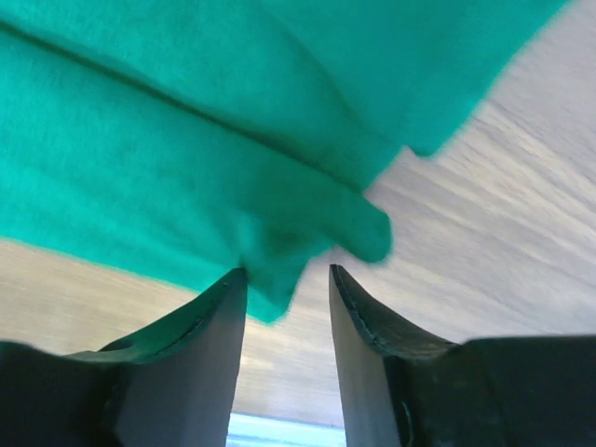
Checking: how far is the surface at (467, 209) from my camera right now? About 5.3 inches from the camera.
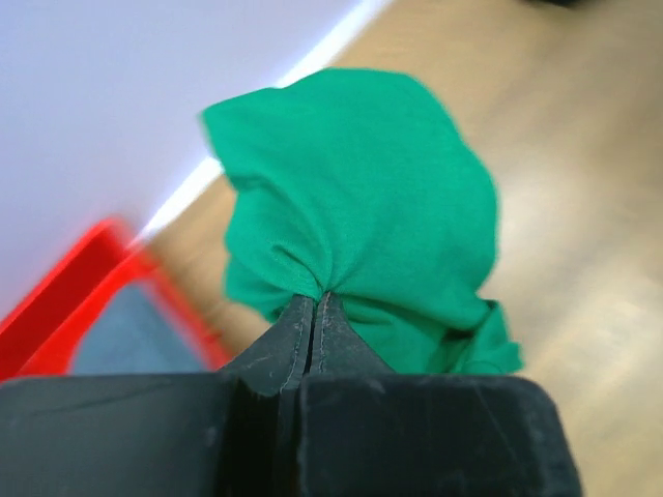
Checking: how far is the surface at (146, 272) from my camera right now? About 22.5 inches from the camera.
